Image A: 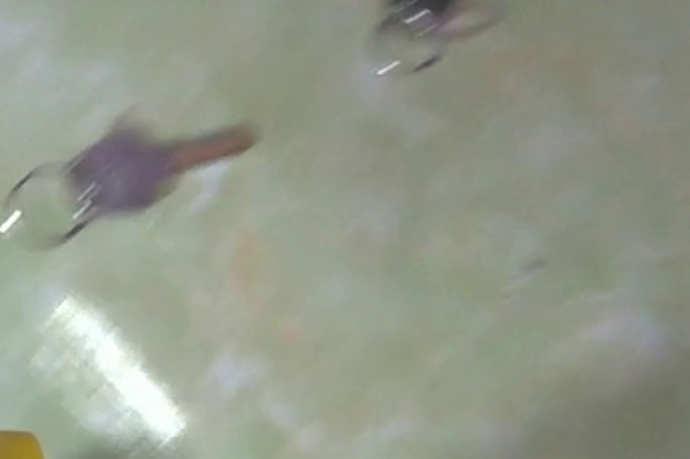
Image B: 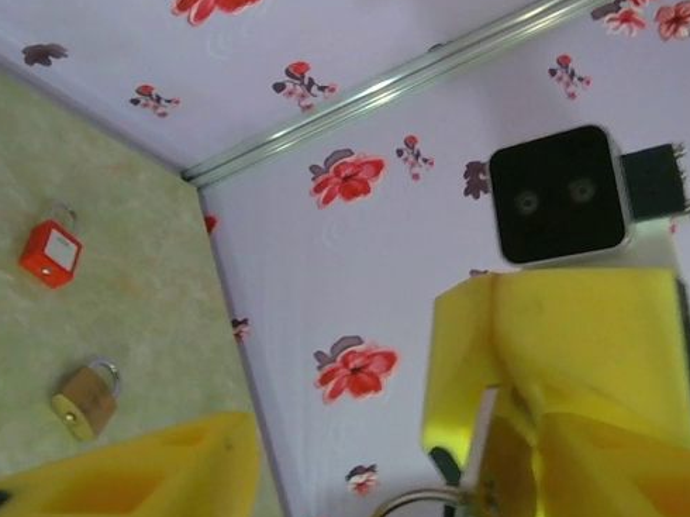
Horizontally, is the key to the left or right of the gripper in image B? right
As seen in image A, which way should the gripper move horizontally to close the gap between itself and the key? left
